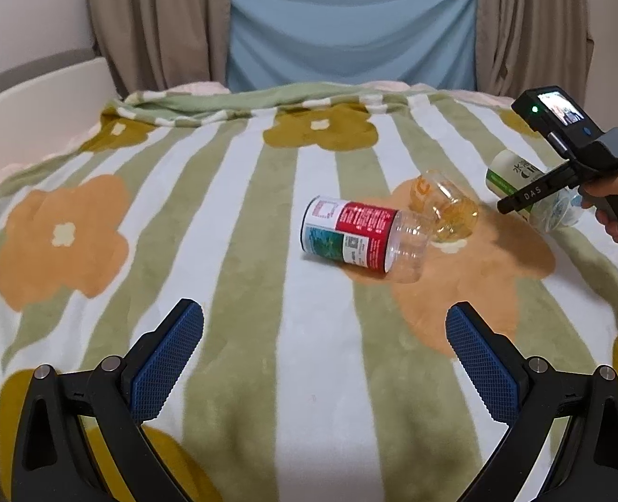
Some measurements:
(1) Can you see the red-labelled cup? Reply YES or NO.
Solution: YES
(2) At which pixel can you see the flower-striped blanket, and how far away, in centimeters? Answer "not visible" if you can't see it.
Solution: <251, 290>, 25.5 cm
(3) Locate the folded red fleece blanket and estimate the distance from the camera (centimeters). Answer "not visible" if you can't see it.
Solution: not visible
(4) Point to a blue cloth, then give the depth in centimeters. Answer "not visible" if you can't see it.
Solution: <350, 27>, 85.9 cm
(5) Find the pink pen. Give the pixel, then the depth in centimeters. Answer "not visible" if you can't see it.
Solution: not visible
